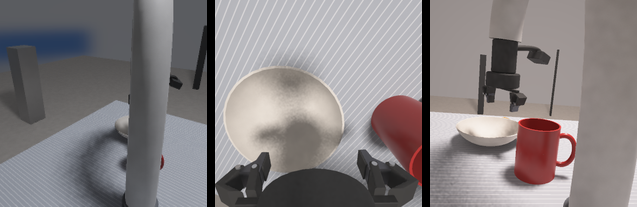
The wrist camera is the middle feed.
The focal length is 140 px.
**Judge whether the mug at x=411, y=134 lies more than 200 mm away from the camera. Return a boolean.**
False

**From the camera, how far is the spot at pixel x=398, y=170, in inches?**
The depth is 4.8 in.

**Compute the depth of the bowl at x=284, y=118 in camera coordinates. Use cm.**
Roughly 24.1 cm from the viewpoint.

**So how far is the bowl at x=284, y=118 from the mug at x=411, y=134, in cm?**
Somewhere around 18.1 cm.

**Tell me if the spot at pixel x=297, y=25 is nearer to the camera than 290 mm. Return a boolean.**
True

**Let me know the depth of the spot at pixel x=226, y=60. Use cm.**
It's 20.5 cm away.

